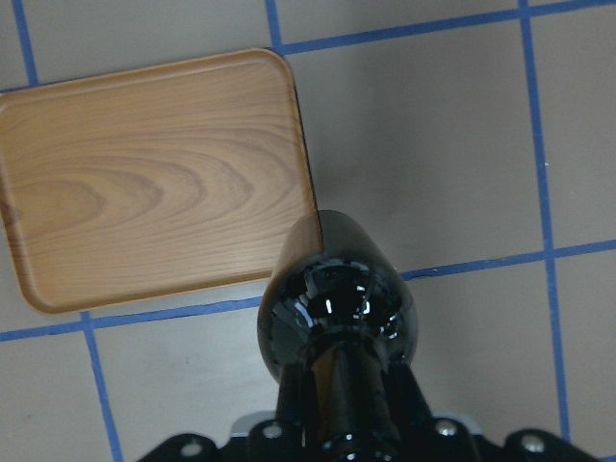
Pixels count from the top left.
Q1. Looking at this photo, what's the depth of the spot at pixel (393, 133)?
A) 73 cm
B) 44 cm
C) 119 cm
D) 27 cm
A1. B) 44 cm

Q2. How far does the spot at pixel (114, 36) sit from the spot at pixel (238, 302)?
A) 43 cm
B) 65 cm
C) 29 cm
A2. C) 29 cm

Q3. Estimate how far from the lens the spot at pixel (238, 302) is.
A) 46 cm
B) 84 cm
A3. A) 46 cm

